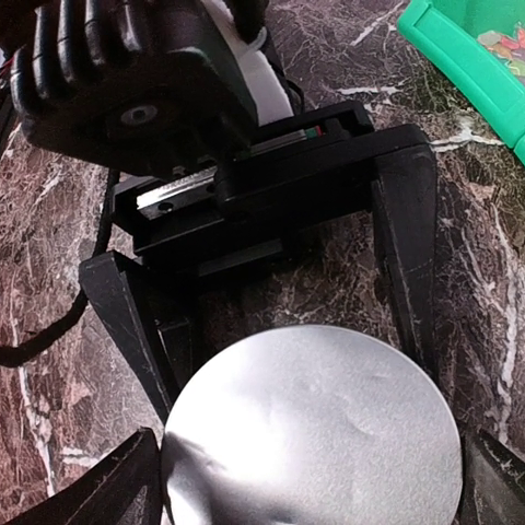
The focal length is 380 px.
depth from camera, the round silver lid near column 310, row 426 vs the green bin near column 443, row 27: closer
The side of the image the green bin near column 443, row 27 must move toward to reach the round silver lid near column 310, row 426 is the left.
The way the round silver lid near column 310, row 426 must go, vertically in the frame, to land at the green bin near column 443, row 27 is up.
